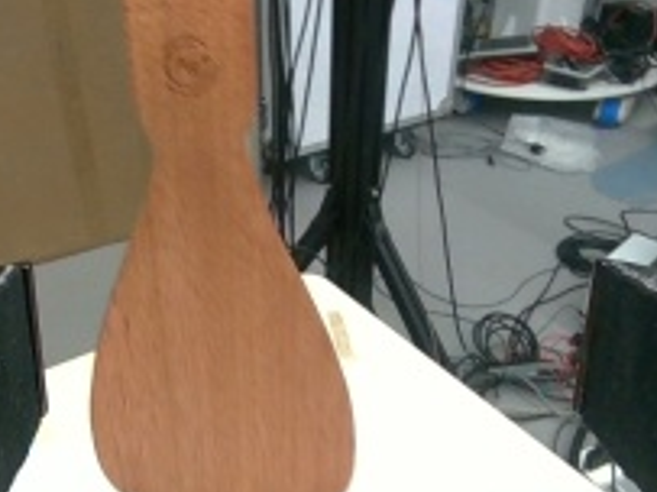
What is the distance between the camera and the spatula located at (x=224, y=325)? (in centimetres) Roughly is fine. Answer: about 17 cm
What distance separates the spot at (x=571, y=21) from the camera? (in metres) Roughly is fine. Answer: about 2.95 m
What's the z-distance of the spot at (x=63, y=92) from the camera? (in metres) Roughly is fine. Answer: about 1.67 m
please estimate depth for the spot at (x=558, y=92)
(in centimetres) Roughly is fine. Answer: about 269 cm
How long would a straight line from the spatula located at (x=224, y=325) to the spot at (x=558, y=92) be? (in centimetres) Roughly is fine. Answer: about 271 cm
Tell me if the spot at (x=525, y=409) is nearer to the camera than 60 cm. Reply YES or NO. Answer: NO
